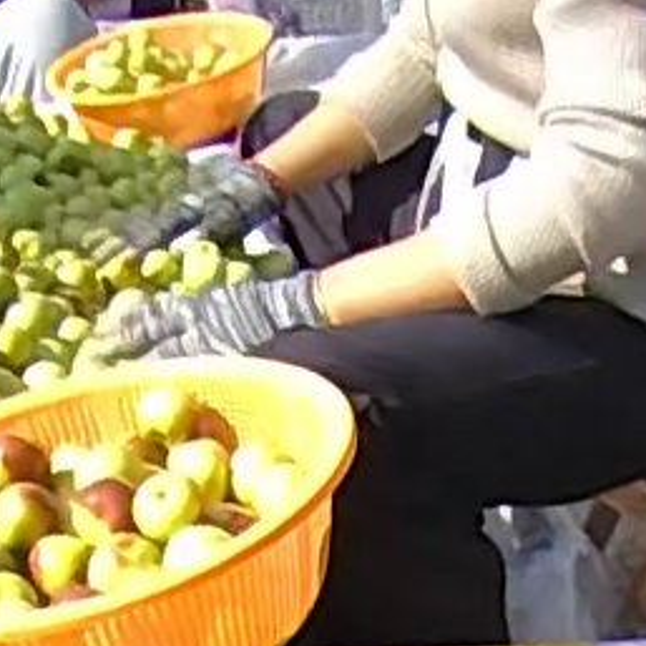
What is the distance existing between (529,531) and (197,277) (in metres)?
0.344

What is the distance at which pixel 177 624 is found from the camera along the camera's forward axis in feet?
2.054

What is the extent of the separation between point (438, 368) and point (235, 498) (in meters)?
0.198

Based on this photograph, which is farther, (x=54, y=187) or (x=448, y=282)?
(x=54, y=187)

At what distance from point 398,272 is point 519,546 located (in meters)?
0.292

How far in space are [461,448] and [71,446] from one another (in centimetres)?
27.2

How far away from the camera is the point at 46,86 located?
1.871 meters

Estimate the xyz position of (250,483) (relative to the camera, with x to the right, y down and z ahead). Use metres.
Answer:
(-0.038, 0.084, 0.774)

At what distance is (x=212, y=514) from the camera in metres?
0.708

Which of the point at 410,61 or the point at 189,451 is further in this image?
the point at 410,61

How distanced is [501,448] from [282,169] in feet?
1.692

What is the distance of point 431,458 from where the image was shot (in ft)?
3.113

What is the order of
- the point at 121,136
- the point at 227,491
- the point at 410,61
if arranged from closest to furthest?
the point at 227,491 → the point at 410,61 → the point at 121,136

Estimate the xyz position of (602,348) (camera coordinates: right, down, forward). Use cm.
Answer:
(18.7, 1.8, 101.4)

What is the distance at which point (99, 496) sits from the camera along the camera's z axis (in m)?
0.726

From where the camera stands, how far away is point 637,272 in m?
1.049

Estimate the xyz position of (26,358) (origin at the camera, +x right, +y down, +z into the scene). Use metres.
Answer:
(-0.206, 0.024, 1.024)

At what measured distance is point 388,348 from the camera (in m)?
0.907

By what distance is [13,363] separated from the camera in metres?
1.022

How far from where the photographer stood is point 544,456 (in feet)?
3.287

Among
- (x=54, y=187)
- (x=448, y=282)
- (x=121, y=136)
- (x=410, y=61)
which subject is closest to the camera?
(x=448, y=282)

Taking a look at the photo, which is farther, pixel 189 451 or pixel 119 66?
pixel 119 66

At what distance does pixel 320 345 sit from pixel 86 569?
233 mm
